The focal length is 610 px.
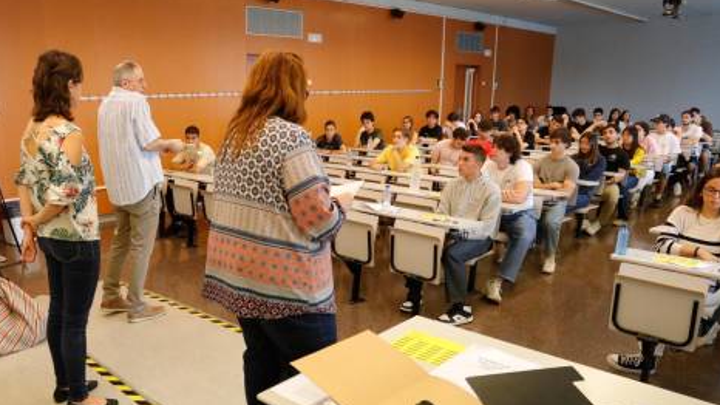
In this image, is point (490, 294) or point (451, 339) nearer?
point (451, 339)

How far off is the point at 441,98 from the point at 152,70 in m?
7.19

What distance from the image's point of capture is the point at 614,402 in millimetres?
1576

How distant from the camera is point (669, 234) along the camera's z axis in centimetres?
381

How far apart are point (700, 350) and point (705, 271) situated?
1.27m

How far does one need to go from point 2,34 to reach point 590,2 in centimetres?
1061

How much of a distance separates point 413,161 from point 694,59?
11.9m

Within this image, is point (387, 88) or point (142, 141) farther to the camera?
point (387, 88)

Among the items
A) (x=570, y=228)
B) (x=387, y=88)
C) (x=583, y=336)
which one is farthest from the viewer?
(x=387, y=88)

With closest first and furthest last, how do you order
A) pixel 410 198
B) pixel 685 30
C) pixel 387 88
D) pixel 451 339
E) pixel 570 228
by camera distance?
pixel 451 339 < pixel 410 198 < pixel 570 228 < pixel 387 88 < pixel 685 30

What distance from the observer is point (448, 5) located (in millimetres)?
12811

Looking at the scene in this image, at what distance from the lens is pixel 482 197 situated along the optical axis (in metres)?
4.58

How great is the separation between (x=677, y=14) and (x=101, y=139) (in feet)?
15.8

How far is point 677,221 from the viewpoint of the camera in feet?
12.7

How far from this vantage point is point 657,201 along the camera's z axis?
9.50 metres

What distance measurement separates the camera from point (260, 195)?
1788 millimetres

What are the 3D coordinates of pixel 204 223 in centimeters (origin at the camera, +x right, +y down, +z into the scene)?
(-191, 25, 729)

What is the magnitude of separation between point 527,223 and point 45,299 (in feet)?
12.3

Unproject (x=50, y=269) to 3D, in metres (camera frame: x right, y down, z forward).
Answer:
(-1.35, 0.29, 2.48)

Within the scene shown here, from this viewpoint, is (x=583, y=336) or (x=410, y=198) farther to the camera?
(x=410, y=198)

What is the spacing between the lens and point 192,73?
8.20m

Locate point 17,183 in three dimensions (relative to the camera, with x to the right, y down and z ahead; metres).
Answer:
(-1.49, -0.09, 2.49)

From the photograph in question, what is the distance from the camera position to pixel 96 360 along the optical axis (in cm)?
329
